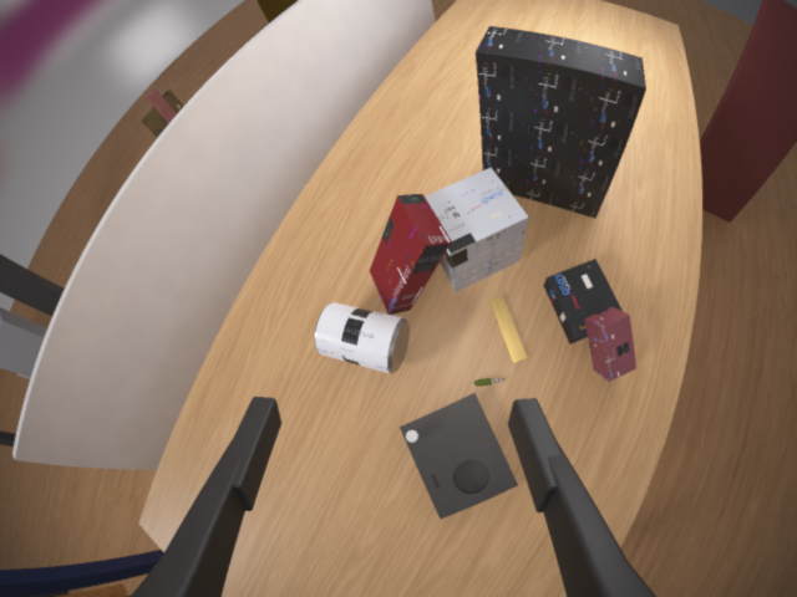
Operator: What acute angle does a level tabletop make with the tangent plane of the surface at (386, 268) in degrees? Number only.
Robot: 59
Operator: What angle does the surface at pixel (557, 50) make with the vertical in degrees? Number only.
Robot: 90
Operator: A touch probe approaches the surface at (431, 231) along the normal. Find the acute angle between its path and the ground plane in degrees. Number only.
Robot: 59
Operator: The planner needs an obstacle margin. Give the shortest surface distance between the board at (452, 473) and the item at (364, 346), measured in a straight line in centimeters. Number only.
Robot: 6.7
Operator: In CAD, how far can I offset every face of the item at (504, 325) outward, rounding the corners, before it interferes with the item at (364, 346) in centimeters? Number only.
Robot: 11.7
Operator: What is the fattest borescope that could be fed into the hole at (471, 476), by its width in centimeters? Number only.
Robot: 4.4
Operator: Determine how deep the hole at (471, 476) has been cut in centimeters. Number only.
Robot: 1.5
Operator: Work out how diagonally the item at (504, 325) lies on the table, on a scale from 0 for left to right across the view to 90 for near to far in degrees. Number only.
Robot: 74
